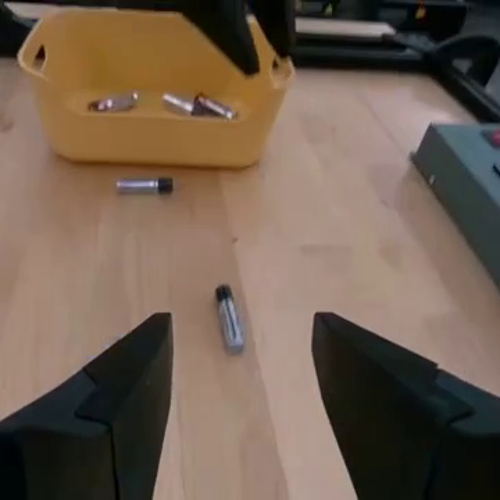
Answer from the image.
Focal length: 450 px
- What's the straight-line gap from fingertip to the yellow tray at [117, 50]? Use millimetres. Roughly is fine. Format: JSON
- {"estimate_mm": 377}
